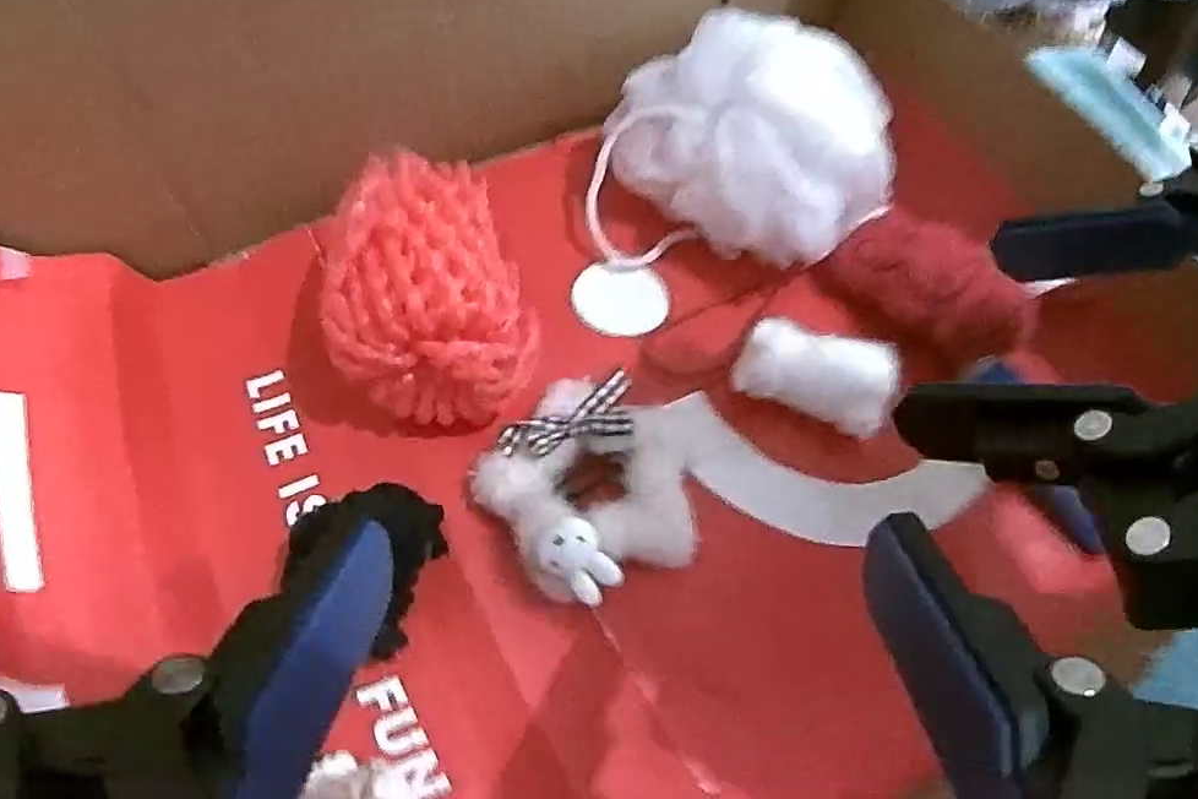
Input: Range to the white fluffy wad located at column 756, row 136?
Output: About 0.226 meters
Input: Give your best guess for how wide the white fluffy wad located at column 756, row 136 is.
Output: About 0.092 meters
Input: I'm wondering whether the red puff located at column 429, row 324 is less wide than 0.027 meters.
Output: No
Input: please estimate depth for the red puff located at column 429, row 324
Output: About 0.185 meters
